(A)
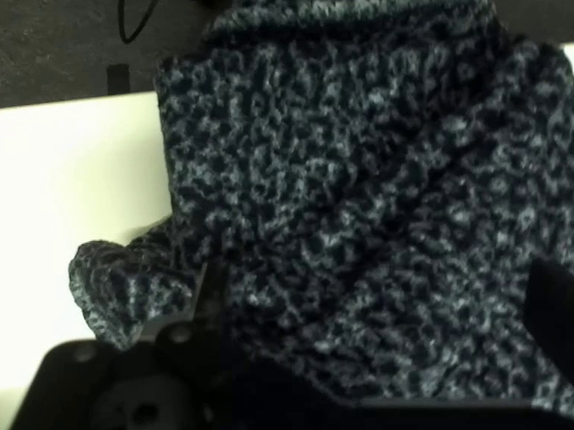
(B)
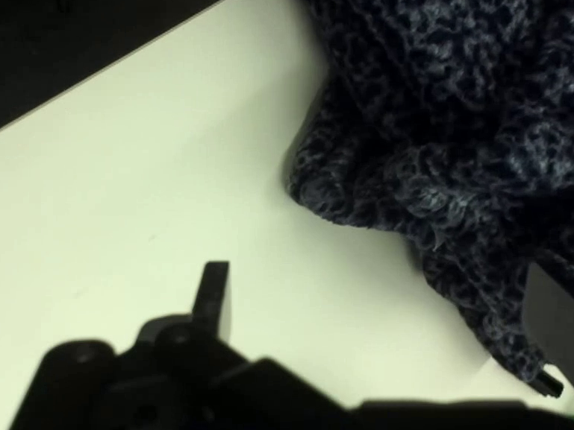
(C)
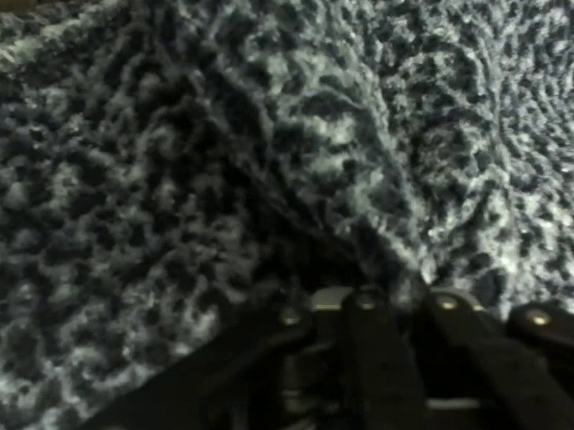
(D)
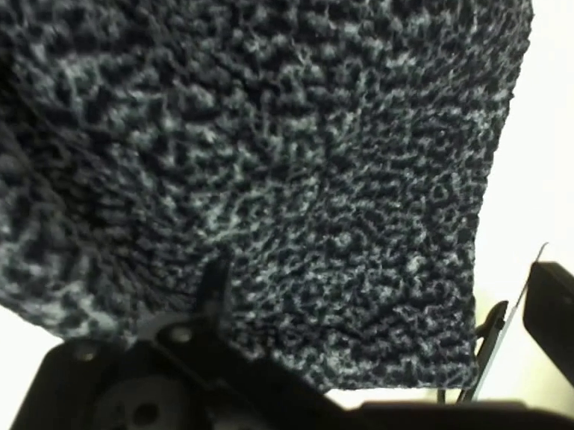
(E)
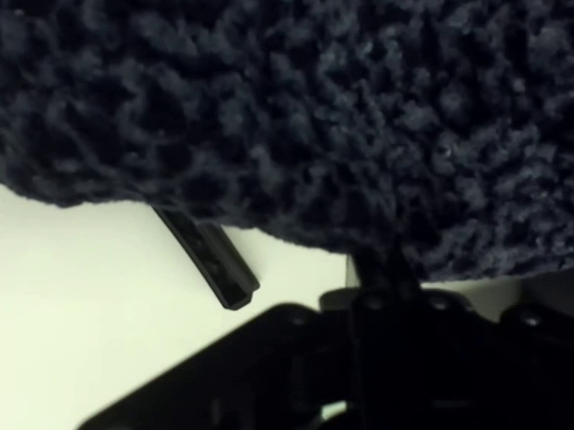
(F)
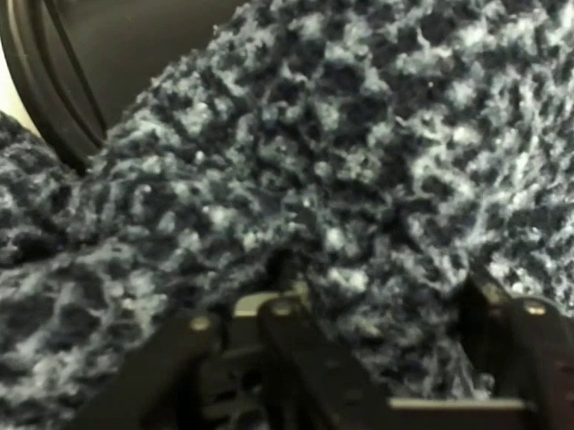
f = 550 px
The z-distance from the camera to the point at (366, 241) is 13.3 cm.
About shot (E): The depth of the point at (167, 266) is 26.4 cm.
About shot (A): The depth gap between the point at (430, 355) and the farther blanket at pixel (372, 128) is 4.9 cm.
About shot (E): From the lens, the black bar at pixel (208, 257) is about 24.8 cm away.
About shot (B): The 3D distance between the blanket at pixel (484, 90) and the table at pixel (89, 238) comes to 24.5 cm.
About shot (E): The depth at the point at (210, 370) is 10.2 cm.
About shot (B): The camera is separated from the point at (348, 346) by 42.3 cm.
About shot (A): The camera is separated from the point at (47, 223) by 42.7 cm.
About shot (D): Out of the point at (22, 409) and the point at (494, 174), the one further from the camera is the point at (494, 174).
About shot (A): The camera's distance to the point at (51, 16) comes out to 116.8 cm.
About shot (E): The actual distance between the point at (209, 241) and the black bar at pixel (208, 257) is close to 0.9 cm.
